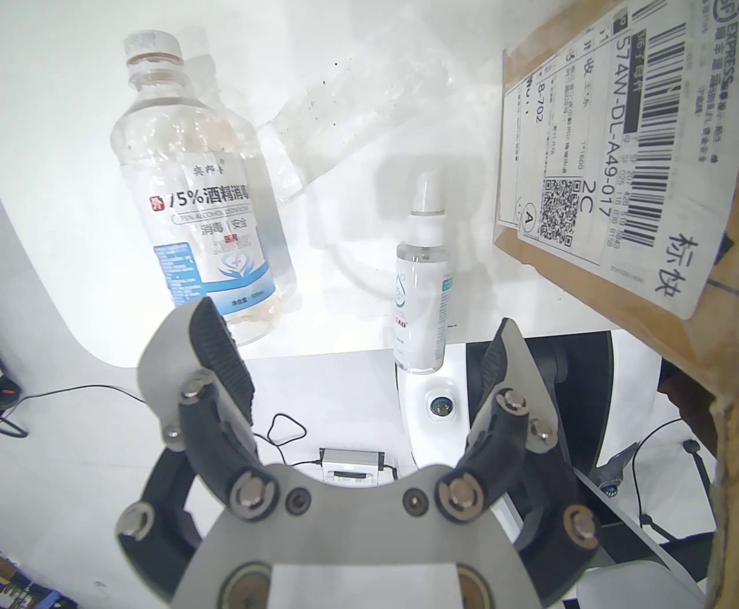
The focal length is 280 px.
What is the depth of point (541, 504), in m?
0.064
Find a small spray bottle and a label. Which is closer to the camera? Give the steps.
Small spray bottle: pixel (424, 260), depth ≈ 17.2 cm
Label: pixel (193, 202), depth ≈ 14.5 cm
Compare the depths: 14.5 < 17.2
Answer: label
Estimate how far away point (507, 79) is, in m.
0.149
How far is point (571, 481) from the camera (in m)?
0.066
